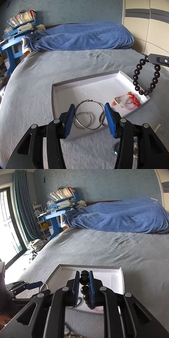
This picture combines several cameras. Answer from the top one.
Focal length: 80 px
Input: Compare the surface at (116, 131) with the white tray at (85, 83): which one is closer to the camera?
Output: That would be the surface at (116, 131).
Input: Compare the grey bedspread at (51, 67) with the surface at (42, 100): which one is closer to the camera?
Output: That would be the surface at (42, 100).
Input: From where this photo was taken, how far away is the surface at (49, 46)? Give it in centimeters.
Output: Depth: 72.2 cm.
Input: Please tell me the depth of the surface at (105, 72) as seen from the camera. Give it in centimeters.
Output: It's about 31.7 cm away.
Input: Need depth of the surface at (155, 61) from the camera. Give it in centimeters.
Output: 9.6 cm or so.
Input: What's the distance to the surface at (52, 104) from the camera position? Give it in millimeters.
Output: 199 mm from the camera.
